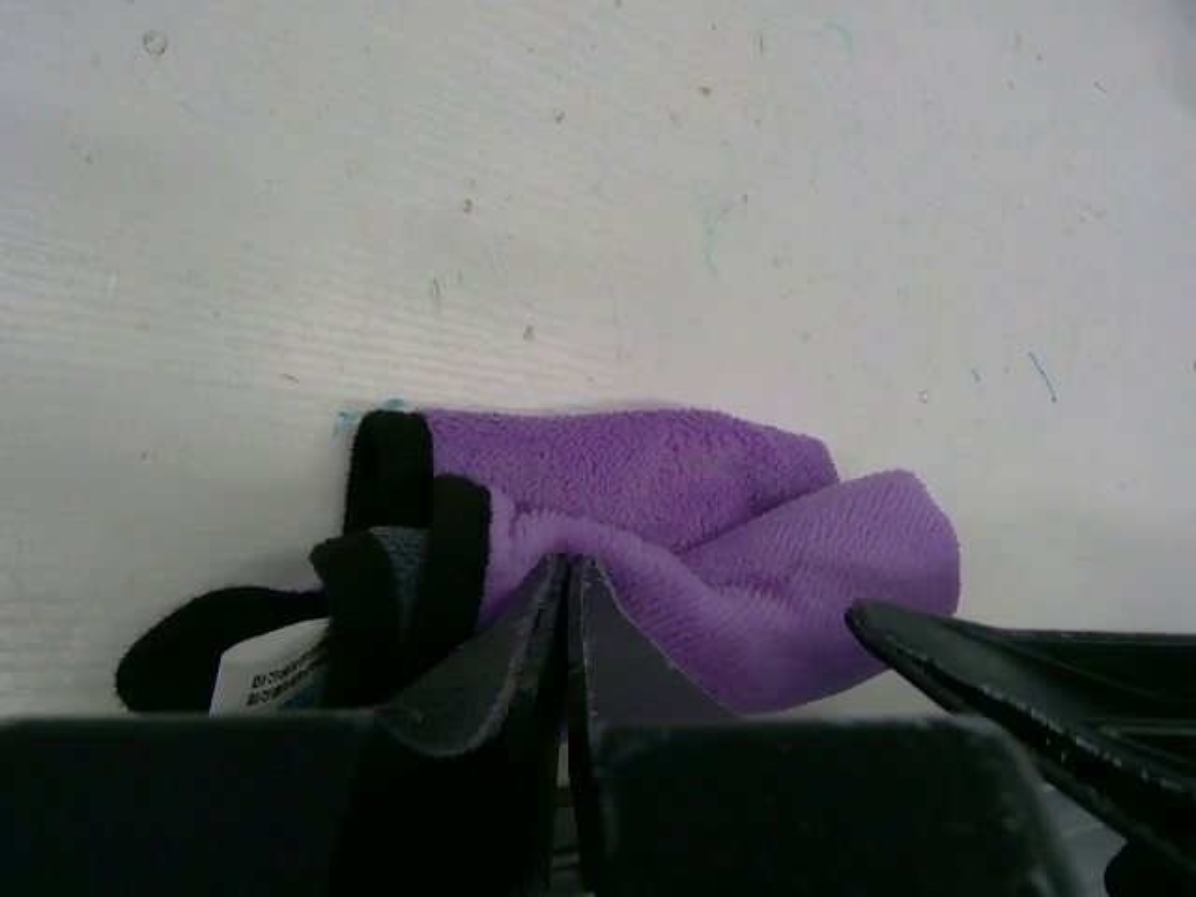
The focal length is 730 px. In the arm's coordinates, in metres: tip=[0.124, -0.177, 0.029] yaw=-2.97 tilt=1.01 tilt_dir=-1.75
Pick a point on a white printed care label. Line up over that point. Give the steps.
White printed care label: pixel (275, 671)
Spot straight below the gripper: (523, 566)
Error right in the picture ≈ -0.056 m
Error up in the picture ≈ -0.012 m
Picture right, in the arm's axes = (cos(yaw), sin(yaw)) = (cos(-2.97), sin(-2.97)) = (-0.985, -0.171)
Picture up, in the arm's axes = (-sin(yaw), cos(yaw)) = (0.171, -0.985)
Move = error right × picture right + error up × picture up = -0.056 × (-0.985, -0.171) + (-0.012) × (0.171, -0.985) = (0.053, 0.021) m
Target = tip + move = (0.124, -0.177) + (0.053, 0.021) = (0.177, -0.156) m
Length of the move = √(0.053² + 0.021²) = 0.057 m
Lined up before the move (within 0.02 m)? 0.057 ≥ 0.02, so no
